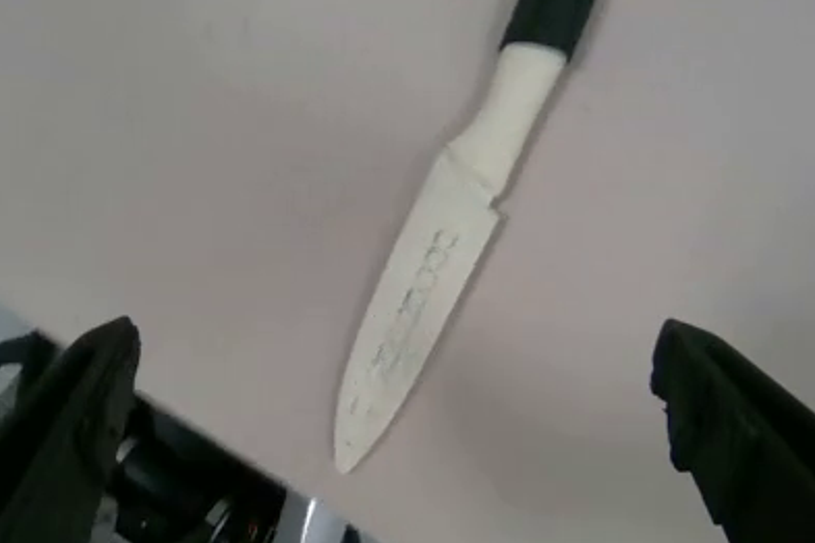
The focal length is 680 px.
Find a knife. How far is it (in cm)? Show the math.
Pixel: (451, 222)
Opposite edges: (415, 201), (489, 238)
Size in the image = sqrt((489 - 415)^2 + (238 - 201)^2) = 83 px
Actual size: about 2.5 cm
Distance = focal length * actual size / size in the image = 680 * 2.5 / 83 = 20.5 cm
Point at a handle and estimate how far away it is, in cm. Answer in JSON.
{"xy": [560, 25], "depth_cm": 19.4}
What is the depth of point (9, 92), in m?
0.228
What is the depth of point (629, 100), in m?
0.197
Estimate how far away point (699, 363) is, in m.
0.104
